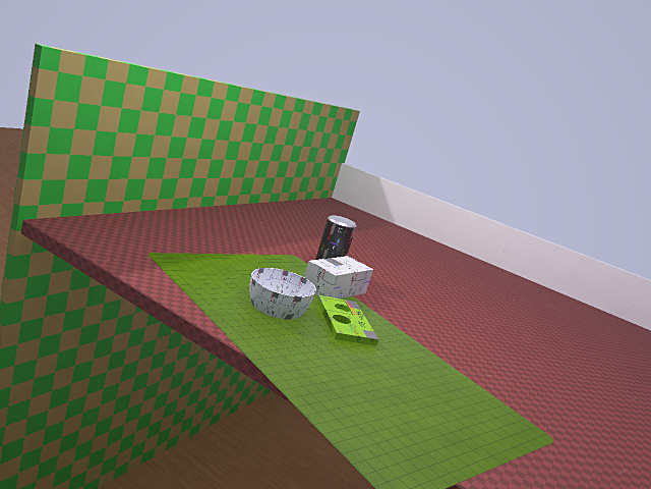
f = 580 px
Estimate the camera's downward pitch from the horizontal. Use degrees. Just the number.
16
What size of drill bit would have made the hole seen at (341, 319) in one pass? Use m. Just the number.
0.035
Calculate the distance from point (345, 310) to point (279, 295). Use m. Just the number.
0.180
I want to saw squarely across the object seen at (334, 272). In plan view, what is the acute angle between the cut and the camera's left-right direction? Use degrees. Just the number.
35
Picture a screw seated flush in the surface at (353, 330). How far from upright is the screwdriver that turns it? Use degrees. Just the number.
1
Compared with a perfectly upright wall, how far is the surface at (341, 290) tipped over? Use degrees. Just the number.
0
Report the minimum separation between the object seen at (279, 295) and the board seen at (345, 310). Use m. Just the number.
0.033
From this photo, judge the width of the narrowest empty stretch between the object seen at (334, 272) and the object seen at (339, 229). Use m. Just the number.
0.015
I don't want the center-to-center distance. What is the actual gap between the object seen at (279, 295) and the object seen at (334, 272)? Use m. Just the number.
0.067
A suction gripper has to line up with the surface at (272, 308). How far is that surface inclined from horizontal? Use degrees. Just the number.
73
